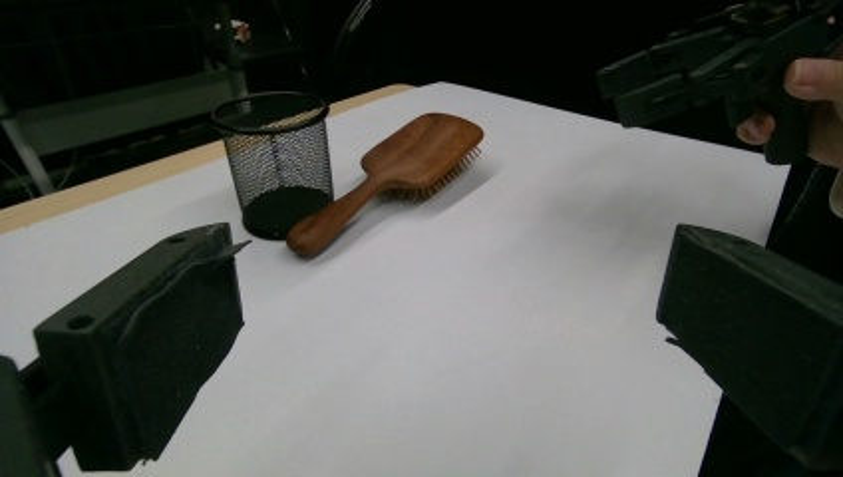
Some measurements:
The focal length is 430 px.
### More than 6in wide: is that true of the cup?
Nope.

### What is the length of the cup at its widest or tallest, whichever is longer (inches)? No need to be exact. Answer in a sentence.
The object referred to as the cup is roughly 4in long.

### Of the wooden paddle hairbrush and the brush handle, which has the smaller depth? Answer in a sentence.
Comparing the wooden paddle hairbrush with the brush handle, the nearer to the camera is the brush handle.

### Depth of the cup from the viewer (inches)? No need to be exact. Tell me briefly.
The depth of the cup is 13in.

